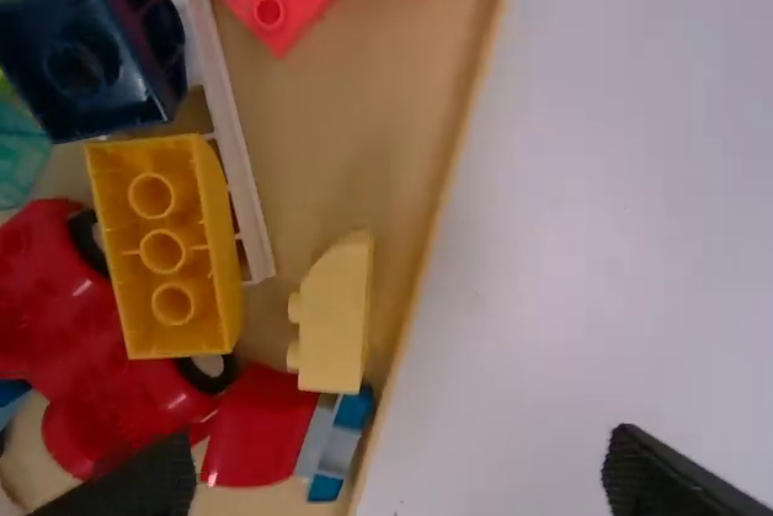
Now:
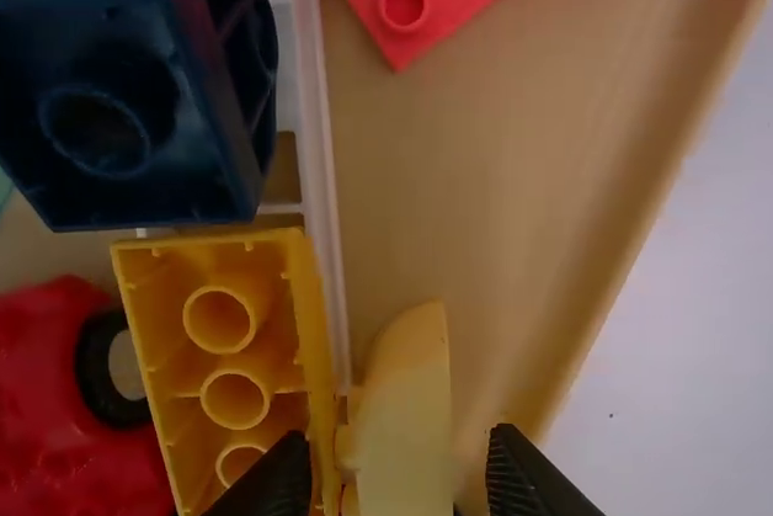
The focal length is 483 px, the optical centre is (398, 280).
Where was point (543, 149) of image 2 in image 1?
[378, 100]
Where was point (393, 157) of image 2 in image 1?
[279, 115]
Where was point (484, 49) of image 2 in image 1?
[329, 37]
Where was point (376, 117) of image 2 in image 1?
[264, 88]
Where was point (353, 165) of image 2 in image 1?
[253, 123]
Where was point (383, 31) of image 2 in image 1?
[259, 29]
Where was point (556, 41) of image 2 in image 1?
[375, 27]
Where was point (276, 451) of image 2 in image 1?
on the gripper
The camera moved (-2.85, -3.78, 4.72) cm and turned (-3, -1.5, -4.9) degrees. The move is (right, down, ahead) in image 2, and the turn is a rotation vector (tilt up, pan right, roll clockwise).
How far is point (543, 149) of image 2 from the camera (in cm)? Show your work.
Match in image 1: (378, 100)
Lens distortion: small
Corrected for the turn = (378, 100) rotated by (3, 1.5, 4.9) degrees = (407, 70)
Shift in x = 407 − 543 = -136 px
Pixels from centre = 407 − 398 = 9 px
Depth = (focal length × move right − pixels from centre × move ahead) ÷ shift = (483 × (-2.85) − 9 × 4.72) ÷ (-136) = (-1376.55 − 42.48) ÷ (-136) = -1419.03 ÷ (-136) = 10.4 cm
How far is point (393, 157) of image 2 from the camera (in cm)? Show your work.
Match in image 1: (279, 115)
Lens distortion: small
Corrected for the turn = (279, 115) rotated by (3, 1.5, 4.9) degrees = (306, 78)
Shift in x = 306 − 393 = -87 px
Pixels from centre = 306 − 398 = -92 px
Depth = (focal length × move right − pixels from centre × move ahead) ÷ shift = (483 × (-2.85) − (-92) × 4.72) ÷ (-87) = (-1376.55 − (-434.24)) ÷ (-87) = -942.31 ÷ (-87) = 10.8 cm
